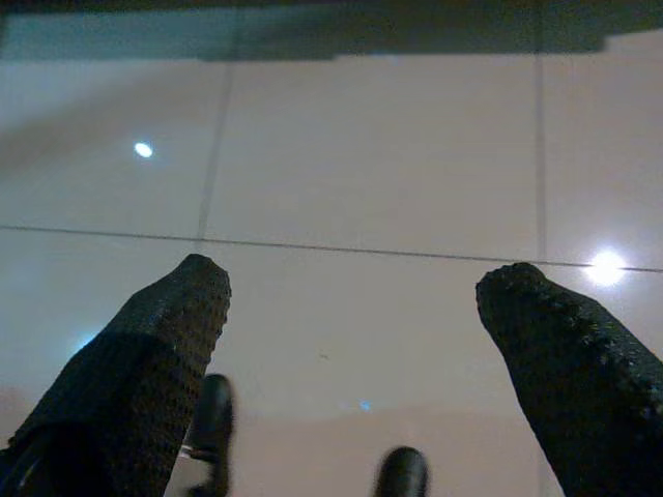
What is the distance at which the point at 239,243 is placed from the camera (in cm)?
76.4

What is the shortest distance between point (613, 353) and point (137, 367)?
0.235 ft

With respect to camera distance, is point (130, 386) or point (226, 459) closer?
point (130, 386)

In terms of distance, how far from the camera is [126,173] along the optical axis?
865 mm

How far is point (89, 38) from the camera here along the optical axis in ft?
3.144

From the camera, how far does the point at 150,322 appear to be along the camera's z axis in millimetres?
69

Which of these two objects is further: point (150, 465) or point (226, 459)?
point (226, 459)

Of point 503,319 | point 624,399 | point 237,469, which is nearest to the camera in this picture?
point 624,399

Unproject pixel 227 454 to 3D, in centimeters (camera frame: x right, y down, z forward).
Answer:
(-15.6, 31.5, 62.6)

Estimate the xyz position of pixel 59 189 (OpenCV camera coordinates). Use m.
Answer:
(-0.578, -0.114, 0.888)

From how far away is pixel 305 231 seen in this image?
2.452 feet

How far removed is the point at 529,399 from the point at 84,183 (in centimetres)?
98.7

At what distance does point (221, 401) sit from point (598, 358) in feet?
2.110

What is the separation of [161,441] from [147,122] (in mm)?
936

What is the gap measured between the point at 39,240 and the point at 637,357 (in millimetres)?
1043

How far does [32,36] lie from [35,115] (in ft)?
0.692

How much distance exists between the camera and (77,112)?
92.1 centimetres

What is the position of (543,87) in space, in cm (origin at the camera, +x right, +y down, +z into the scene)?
(38.3, -28.3, 75.6)

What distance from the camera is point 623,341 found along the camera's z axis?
6.7 centimetres

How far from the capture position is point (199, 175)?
82.6 cm

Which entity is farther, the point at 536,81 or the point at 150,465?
the point at 536,81

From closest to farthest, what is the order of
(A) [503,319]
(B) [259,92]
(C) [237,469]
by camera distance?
(A) [503,319], (C) [237,469], (B) [259,92]

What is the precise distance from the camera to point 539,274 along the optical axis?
89 mm
